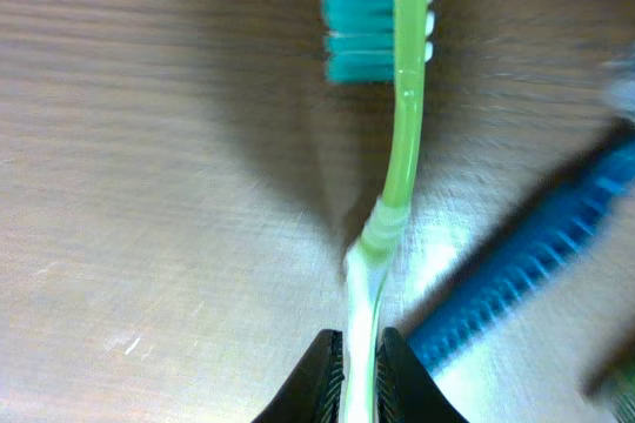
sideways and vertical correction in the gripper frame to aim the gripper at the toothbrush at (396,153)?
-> right by 0.011 metres, then up by 0.046 metres
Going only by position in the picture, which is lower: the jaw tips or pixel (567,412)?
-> pixel (567,412)
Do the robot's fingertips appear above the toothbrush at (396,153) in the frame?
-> no
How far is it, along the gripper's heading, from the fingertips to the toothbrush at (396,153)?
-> 0.013 metres
